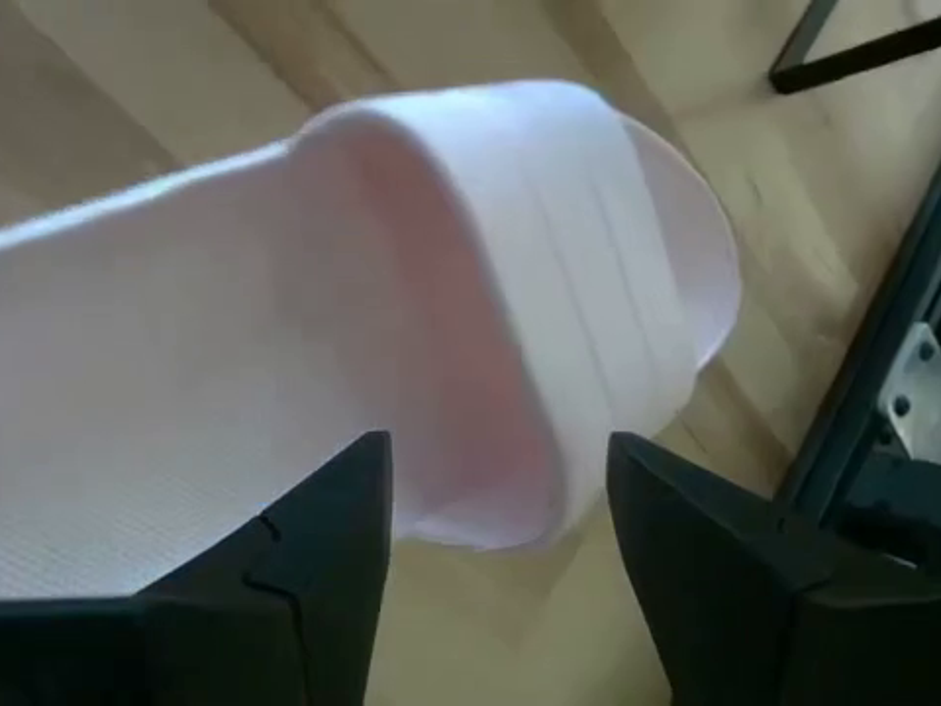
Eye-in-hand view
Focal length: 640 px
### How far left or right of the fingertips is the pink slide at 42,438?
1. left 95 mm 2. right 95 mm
1

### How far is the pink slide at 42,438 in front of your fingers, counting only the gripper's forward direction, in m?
0.019 m

